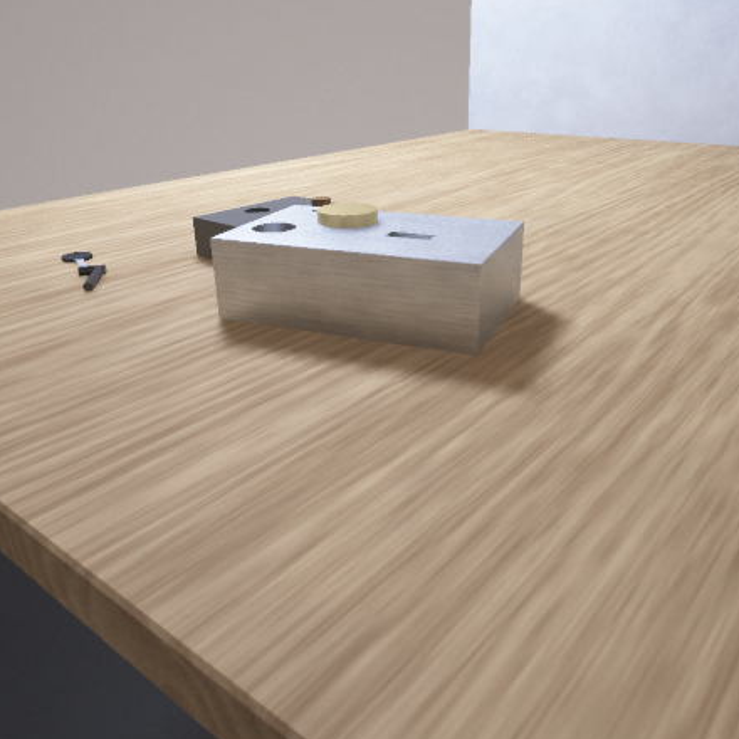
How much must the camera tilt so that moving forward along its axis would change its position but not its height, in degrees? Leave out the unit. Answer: 25
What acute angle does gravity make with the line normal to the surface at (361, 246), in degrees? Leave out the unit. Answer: 2
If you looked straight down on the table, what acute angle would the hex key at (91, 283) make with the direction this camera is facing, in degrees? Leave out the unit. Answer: 8
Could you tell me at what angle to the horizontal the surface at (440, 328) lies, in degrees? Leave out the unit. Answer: 90
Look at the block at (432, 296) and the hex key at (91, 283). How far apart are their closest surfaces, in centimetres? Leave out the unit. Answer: 12.3
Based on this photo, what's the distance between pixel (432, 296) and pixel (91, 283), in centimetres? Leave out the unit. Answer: 27.8
